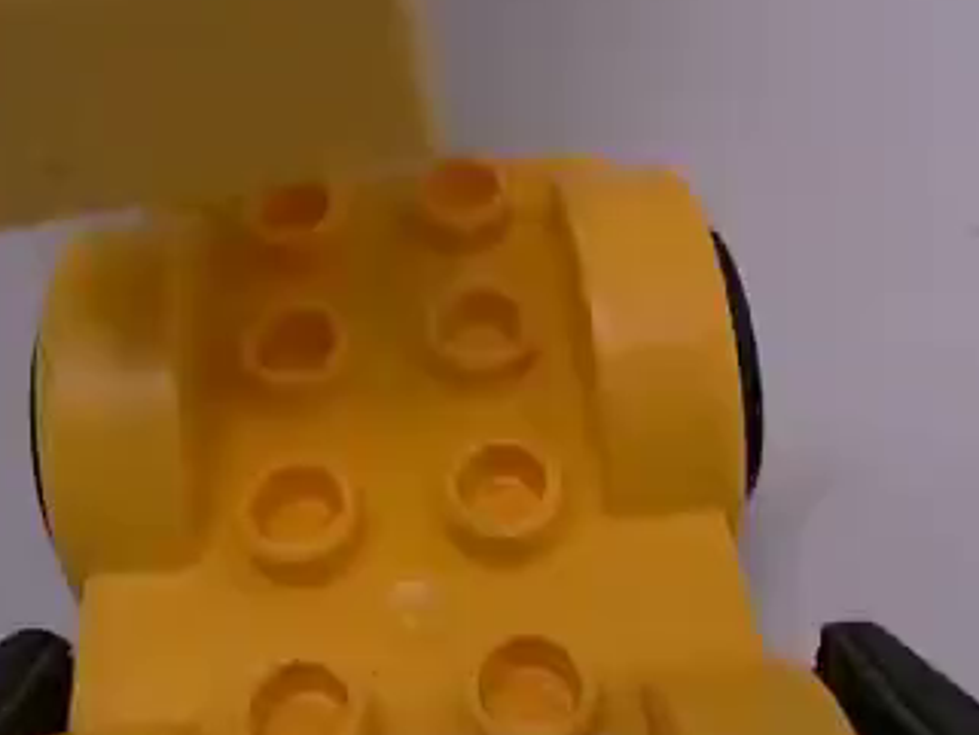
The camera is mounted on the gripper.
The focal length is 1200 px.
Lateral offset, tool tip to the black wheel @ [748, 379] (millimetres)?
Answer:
Right by 25 mm.
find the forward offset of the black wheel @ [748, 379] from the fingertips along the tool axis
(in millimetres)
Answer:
Approx. 17 mm.
